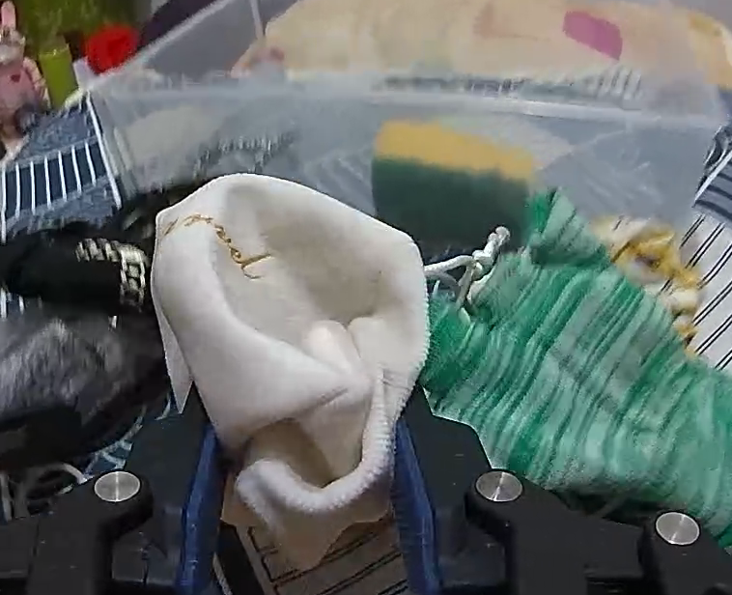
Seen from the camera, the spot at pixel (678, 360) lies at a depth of 14.4 centimeters.
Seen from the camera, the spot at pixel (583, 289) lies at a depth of 14.8 centimeters.
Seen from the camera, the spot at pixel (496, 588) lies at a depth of 6.9 centimeters.
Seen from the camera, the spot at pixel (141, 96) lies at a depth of 22.3 centimeters.
